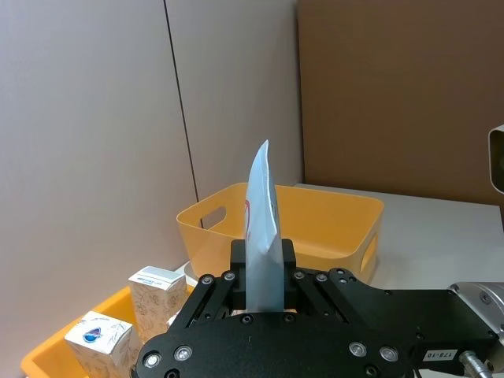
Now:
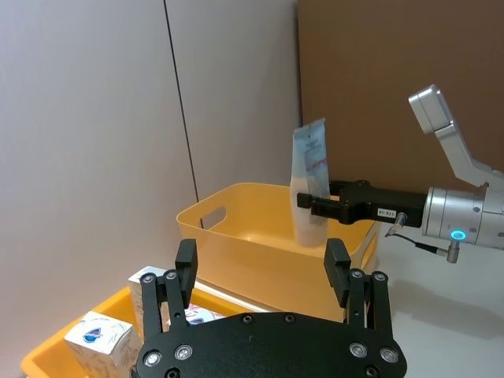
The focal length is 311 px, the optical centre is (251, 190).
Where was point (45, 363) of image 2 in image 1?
[45, 363]
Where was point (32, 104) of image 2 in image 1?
[32, 104]
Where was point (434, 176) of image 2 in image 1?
[434, 175]
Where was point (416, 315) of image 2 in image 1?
hidden
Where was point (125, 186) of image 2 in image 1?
[125, 186]
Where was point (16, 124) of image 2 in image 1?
[16, 124]
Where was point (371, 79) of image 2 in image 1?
[371, 79]
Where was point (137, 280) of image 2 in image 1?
[138, 280]
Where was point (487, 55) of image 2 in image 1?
[486, 55]
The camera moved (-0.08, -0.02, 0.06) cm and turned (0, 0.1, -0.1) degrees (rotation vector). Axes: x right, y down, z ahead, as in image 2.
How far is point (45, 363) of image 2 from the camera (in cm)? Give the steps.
Match in image 1: (45, 363)
Lens distortion: small
With the camera's turn undone = (45, 363) rotated by (0, -0.1, 0.1) degrees = (44, 363)
Parallax in x = 44 − 45 = -1 px, too small to triangulate
Estimated depth ≈ 32.8 cm
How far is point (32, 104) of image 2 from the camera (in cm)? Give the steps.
Match in image 1: (32, 104)
Lens distortion: small
With the camera's turn undone = (32, 104) rotated by (0, -0.1, 0.1) degrees = (31, 104)
Parallax in x = 31 − 32 = -1 px, too small to triangulate
Estimated depth ≈ 35.5 cm
